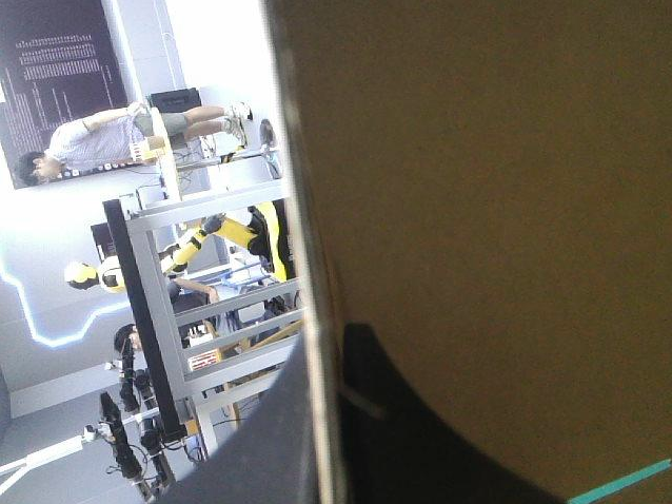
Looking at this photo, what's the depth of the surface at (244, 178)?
That's 141 in.
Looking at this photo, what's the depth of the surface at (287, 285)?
That's 108 in.
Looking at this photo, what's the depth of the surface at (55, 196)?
That's 151 in.
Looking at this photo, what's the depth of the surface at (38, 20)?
That's 147 in.
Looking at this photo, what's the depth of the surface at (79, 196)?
That's 153 in.
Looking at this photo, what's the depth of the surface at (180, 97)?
That's 158 in.
